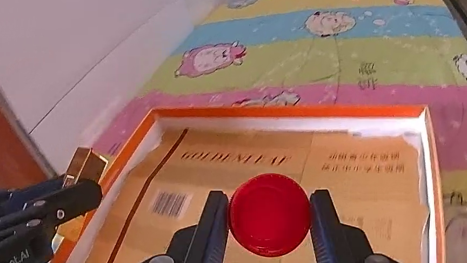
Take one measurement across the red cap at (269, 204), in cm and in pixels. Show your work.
Actual size ≈ 3.0 cm
Opposite edges: (269, 173), (269, 256)
Apparent size = 256 − 173 = 83 px
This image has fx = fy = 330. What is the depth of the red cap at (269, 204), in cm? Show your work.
Depth = focal length × actual size ÷ apparent size = 330 × 3.0 ÷ 83 = 11.9 cm
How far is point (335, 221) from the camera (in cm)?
9.9
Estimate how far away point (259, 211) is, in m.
0.116
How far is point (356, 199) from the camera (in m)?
0.253
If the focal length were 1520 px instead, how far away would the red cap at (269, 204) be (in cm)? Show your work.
Depth = focal length × actual size ÷ apparent size = 1520 × 3.0 ÷ 83 = 54.9 cm
